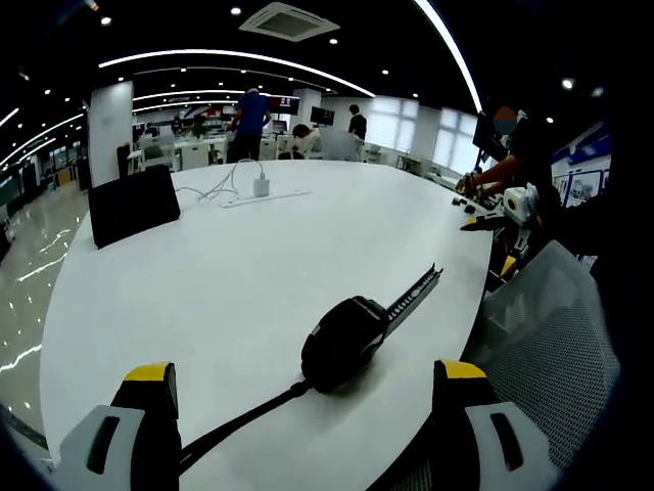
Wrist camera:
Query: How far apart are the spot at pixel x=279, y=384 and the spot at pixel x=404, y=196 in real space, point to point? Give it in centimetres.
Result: 90.1 cm
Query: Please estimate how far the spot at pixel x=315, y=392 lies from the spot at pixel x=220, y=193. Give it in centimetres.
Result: 59.7 cm
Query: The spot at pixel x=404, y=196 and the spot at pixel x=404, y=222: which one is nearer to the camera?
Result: the spot at pixel x=404, y=222
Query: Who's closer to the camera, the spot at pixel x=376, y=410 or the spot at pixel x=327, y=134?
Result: the spot at pixel x=376, y=410
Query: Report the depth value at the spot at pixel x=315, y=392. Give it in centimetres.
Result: 18.0 cm
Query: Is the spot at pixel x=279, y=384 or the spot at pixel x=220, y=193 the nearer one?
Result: the spot at pixel x=279, y=384
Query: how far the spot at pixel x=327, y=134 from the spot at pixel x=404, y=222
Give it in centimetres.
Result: 129.8 cm
